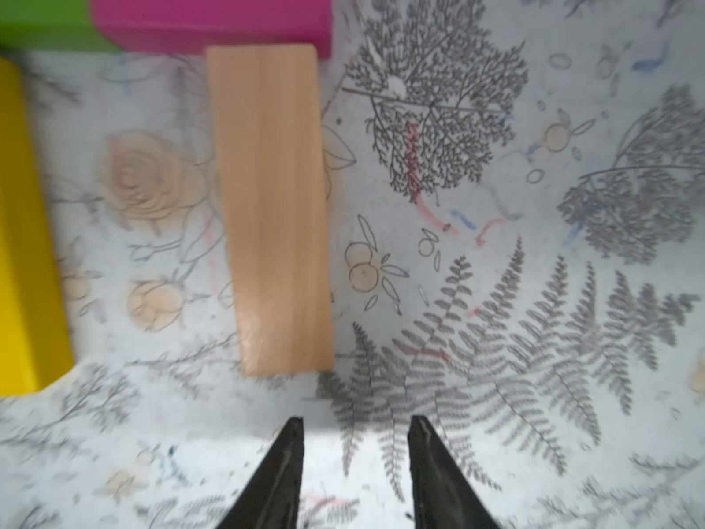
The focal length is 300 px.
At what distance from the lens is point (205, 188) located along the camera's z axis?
9.8cm

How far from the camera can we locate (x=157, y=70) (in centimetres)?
9.1

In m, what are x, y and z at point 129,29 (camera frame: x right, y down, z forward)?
(-0.057, -0.056, 0.076)

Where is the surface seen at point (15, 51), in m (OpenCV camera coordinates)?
(-0.098, -0.057, 0.087)

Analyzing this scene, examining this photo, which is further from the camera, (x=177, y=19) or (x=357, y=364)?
(x=357, y=364)

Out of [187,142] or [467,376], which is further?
[467,376]

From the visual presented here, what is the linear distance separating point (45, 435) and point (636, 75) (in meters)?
0.241

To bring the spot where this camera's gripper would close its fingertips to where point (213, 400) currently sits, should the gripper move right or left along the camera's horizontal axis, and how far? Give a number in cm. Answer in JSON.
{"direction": "left", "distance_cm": 5.4}

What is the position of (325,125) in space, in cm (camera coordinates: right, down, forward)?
(-0.9, -4.2, 9.7)

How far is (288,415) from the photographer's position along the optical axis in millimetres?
115

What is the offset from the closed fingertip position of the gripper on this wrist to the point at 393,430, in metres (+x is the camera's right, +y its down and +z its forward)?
(0.015, 0.012, 0.024)

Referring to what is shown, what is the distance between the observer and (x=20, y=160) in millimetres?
88

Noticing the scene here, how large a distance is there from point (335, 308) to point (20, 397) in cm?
11.4

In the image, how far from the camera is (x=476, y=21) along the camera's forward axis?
94 mm

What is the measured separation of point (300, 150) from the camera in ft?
0.281

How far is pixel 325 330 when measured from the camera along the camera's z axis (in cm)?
9.5

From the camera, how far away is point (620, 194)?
0.108 meters

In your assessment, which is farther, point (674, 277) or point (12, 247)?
point (674, 277)

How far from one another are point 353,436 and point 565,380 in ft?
0.295

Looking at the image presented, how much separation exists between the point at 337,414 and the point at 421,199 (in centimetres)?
8.3

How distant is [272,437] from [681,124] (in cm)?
18.6

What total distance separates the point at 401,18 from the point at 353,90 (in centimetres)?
2.5

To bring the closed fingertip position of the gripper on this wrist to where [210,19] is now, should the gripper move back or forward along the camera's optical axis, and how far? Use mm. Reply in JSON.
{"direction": "back", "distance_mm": 18}

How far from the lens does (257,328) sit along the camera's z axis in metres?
0.093

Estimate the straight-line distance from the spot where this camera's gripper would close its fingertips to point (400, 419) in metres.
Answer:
0.030
